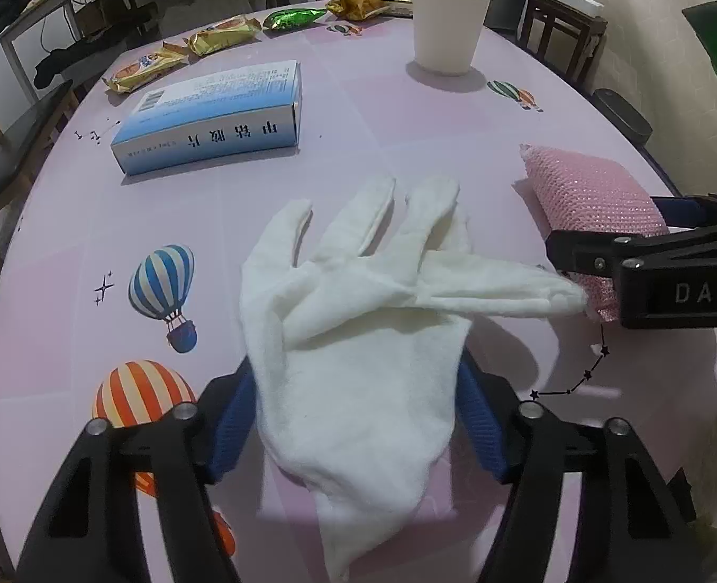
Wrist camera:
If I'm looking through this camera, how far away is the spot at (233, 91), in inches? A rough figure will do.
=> Looking through the camera, the spot at (233, 91) is about 7 inches away.
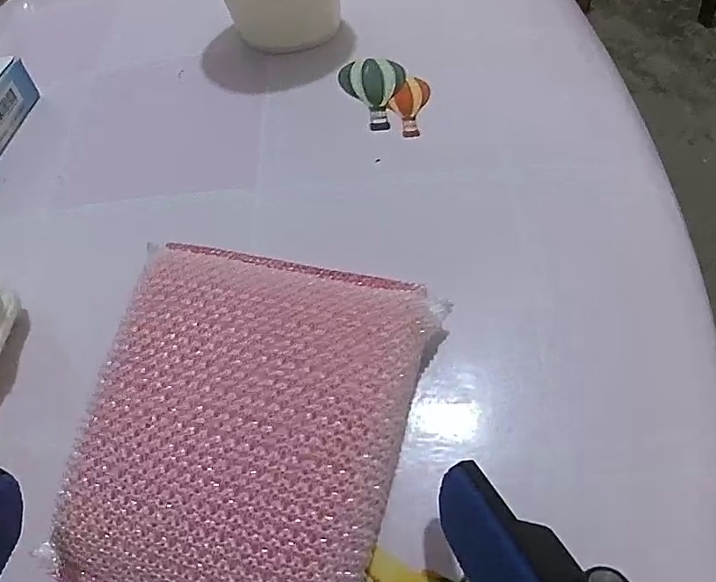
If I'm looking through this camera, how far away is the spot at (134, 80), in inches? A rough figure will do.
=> Looking through the camera, the spot at (134, 80) is about 10 inches away.
